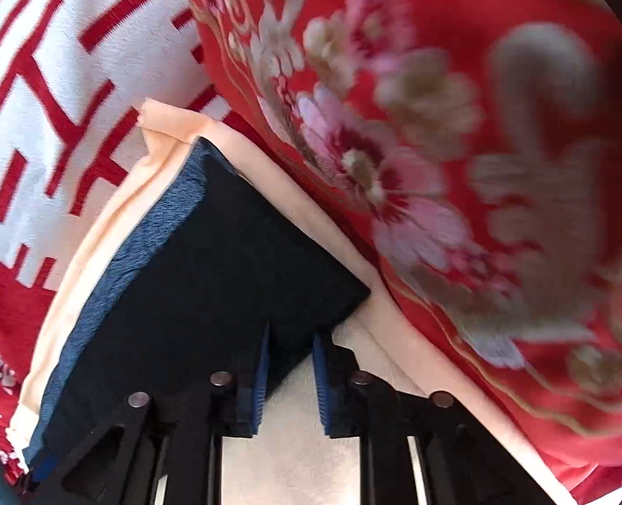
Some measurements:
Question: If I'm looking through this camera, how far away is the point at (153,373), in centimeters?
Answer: 14.3 cm.

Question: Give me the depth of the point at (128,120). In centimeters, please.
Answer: 17.7 cm.

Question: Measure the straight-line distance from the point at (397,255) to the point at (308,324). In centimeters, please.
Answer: 6.6 cm.

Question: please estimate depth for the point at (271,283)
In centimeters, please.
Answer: 13.7 cm.

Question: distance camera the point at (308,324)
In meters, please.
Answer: 0.126 m.

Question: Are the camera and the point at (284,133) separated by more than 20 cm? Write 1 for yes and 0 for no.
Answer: 0

